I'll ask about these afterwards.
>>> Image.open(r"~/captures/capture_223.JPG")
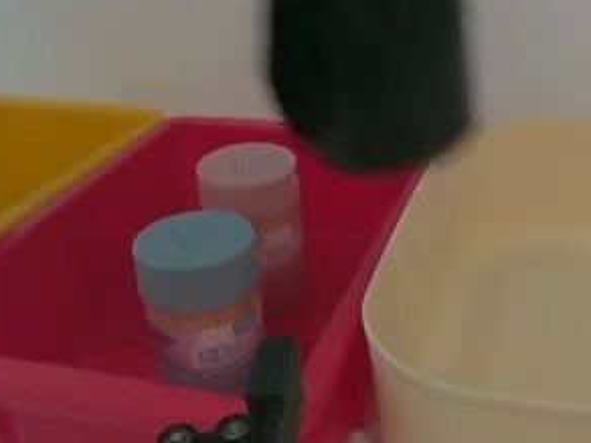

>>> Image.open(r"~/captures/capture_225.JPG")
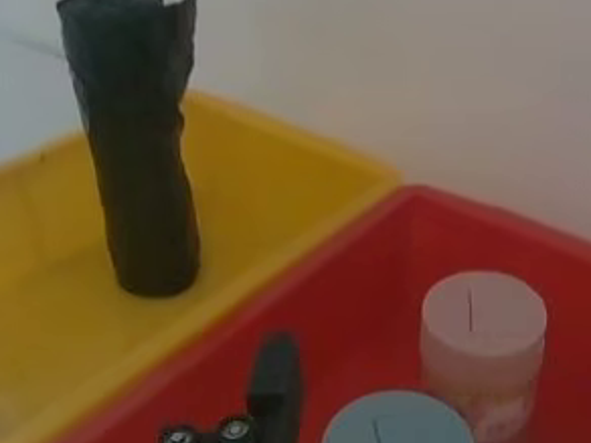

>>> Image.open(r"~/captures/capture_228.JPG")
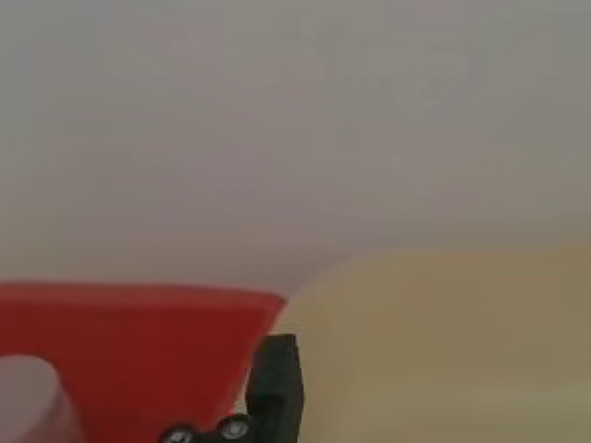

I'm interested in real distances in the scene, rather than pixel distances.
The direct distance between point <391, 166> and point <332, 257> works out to 6.6cm.
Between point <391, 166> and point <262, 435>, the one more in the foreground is point <262, 435>.
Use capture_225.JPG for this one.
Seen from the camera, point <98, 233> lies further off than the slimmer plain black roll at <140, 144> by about 9.8cm.
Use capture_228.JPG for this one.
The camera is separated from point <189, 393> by 38.3cm.
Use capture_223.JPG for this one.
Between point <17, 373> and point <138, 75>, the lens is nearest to point <17, 373>.
